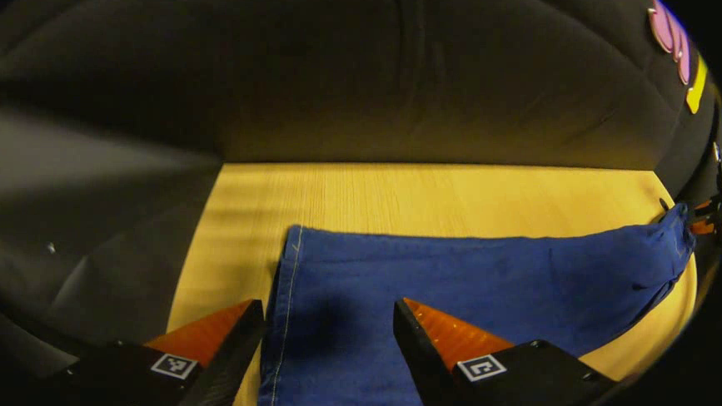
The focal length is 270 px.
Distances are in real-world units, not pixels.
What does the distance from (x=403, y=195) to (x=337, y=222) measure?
0.305 feet

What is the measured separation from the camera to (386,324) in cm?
22.0

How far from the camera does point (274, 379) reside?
0.175 metres

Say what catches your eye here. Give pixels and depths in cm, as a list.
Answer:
- wooden table (400, 194): 33.1 cm
- jeans (466, 306): 23.4 cm

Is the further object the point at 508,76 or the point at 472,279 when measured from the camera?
the point at 472,279

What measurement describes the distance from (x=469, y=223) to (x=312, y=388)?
0.265 meters

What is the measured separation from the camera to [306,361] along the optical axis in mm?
192

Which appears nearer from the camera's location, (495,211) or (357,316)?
(357,316)

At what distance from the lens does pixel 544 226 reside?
0.314 meters

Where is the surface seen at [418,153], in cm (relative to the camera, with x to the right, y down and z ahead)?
(7.6, -7.2, 33.6)

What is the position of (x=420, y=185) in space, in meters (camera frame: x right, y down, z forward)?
(0.079, -0.025, 0.344)

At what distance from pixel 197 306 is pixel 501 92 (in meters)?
0.382

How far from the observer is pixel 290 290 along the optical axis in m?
0.233

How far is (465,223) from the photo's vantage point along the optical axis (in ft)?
1.016

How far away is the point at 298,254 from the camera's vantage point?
0.841 ft

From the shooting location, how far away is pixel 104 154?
0.591ft

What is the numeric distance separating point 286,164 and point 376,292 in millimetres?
222

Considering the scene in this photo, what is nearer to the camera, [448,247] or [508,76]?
[508,76]
